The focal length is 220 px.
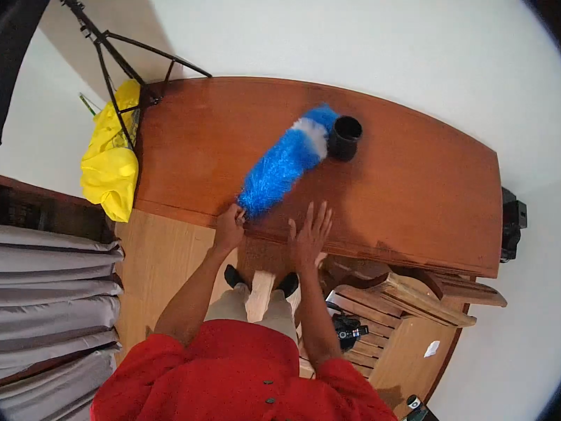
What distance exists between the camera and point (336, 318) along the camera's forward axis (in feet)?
2.806

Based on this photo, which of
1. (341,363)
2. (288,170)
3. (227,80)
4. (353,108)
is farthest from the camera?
(227,80)

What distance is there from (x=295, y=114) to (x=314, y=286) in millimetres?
592

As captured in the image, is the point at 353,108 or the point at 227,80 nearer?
the point at 353,108

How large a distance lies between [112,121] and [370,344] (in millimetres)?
1465

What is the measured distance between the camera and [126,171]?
0.620 metres

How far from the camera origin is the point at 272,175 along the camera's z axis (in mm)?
589

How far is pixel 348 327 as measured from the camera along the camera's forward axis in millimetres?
827

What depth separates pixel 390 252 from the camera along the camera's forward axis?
60.5 centimetres

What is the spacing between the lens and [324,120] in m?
0.600

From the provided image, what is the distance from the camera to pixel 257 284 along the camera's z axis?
1333 mm

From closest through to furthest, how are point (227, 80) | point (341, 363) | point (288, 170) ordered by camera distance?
1. point (341, 363)
2. point (288, 170)
3. point (227, 80)

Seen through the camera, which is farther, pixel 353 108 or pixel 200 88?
pixel 200 88

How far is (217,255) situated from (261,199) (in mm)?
190

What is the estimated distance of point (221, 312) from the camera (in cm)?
67.0

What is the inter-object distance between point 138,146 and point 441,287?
1147 millimetres

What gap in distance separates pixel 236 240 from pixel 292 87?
0.589 meters

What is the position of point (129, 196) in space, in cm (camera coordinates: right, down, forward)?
(-54.1, -5.5, 64.1)

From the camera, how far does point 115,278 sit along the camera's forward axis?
4.335ft

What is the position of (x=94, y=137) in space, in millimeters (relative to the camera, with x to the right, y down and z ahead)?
(-720, -295, 576)

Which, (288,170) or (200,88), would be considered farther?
(200,88)

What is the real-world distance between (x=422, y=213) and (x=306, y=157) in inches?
16.64

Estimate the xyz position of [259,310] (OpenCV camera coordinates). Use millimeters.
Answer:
(-130, 649, 1296)
